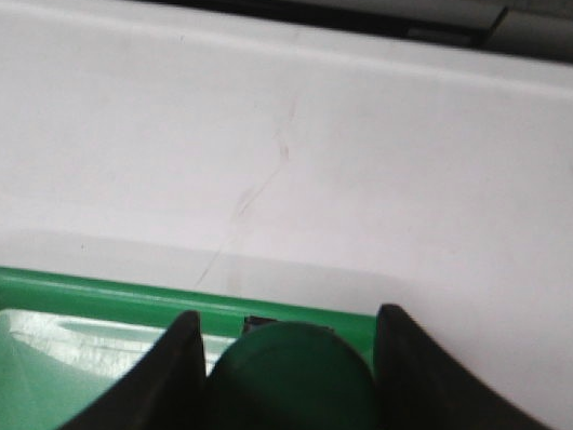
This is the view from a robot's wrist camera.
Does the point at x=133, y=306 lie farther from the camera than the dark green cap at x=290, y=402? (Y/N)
Y.
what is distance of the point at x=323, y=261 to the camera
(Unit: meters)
0.29 meters.
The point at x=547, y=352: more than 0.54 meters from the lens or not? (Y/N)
N.
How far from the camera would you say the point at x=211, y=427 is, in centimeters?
10 centimeters.
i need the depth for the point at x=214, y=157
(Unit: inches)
12 inches.
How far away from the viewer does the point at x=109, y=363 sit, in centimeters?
28 centimeters.
